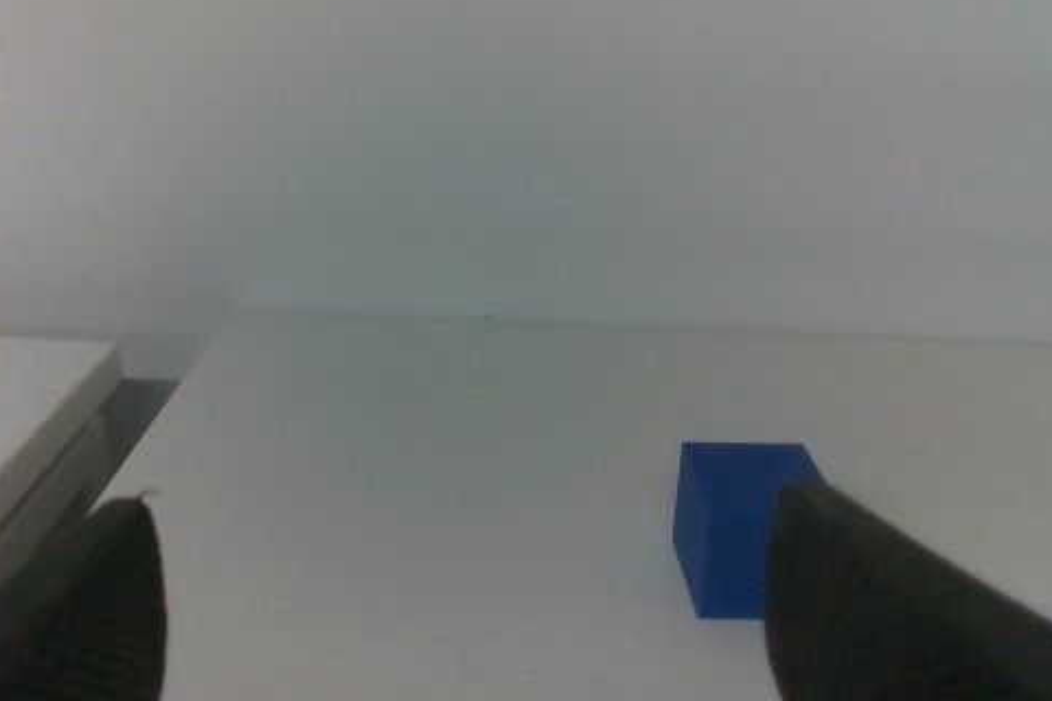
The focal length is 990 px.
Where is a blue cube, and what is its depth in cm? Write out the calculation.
Position in the image: (735, 474)
Endpoints: (734, 618), (753, 443)
Size in the image = √((753 - 734)² + (618 - 443)²) = 176 px
Physical size ≈ 7.1 cm
Depth = focal length × physical size / size in the image = 990 × 7.1 / 176 = 39.9 cm
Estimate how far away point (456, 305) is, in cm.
65.1
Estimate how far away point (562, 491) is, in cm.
47.6
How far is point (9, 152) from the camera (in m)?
0.633
